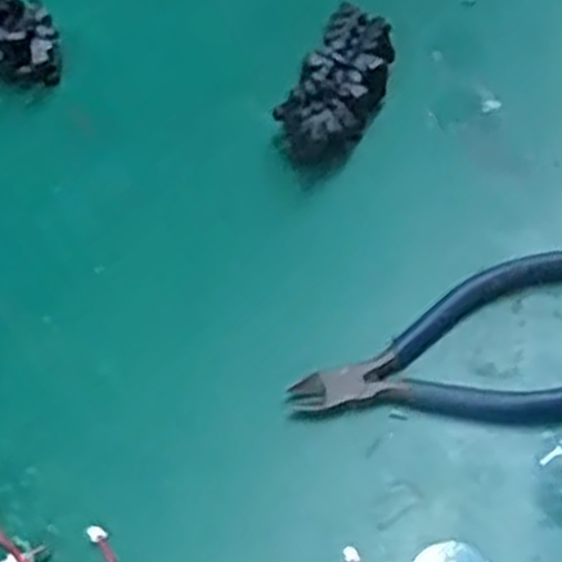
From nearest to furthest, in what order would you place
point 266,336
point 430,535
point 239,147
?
point 430,535
point 266,336
point 239,147

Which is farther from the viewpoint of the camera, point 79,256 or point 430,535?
point 79,256

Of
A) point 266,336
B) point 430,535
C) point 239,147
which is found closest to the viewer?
point 430,535

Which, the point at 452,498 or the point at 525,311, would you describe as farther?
the point at 525,311

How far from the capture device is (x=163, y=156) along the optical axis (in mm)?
394

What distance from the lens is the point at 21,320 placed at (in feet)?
1.18

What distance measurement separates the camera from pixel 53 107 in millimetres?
414

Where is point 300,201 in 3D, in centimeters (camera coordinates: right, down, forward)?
(0.8, -3.0, 38.2)

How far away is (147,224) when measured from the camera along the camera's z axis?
0.38 meters

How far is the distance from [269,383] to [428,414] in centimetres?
5.5

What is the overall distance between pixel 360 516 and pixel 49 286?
142mm

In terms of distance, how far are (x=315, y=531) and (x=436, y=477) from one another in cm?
4.3

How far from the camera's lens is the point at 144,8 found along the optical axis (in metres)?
0.44

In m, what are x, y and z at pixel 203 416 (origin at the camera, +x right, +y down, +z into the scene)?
(-0.026, 0.046, 0.332)

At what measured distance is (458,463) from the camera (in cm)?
31.4

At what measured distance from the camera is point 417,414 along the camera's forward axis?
32.4 cm

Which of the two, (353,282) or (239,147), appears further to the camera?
(239,147)

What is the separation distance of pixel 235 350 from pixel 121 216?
0.07 metres

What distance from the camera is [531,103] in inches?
15.87

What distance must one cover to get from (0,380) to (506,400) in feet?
0.56

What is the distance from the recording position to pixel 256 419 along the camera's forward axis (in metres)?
0.33

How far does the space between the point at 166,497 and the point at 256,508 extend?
0.03m

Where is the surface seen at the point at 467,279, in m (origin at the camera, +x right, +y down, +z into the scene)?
(0.068, -0.001, 0.353)
